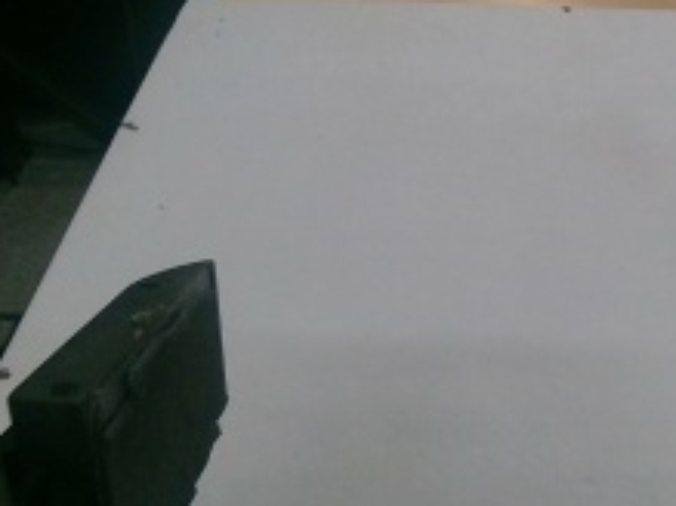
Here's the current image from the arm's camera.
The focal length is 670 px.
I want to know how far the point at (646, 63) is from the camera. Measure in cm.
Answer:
It's roughly 30.8 centimetres from the lens.
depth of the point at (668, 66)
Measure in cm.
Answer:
Depth: 30.4 centimetres.
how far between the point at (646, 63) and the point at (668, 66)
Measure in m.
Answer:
It's about 0.010 metres.
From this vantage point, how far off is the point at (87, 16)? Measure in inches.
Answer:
About 51.1 inches.
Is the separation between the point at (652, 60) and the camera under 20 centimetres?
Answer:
No.
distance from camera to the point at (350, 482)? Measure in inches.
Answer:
6.3 inches.
